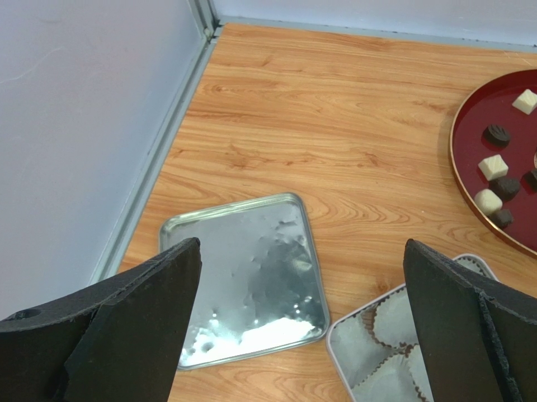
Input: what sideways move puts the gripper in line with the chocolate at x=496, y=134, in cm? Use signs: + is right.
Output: 25.6
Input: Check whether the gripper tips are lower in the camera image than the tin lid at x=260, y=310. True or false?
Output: False.
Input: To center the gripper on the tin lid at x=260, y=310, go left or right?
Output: left
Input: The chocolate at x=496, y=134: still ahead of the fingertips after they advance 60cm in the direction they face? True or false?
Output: False.
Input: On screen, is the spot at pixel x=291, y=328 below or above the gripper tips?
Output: Below.
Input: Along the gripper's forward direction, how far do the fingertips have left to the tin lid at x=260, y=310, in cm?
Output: 9.2
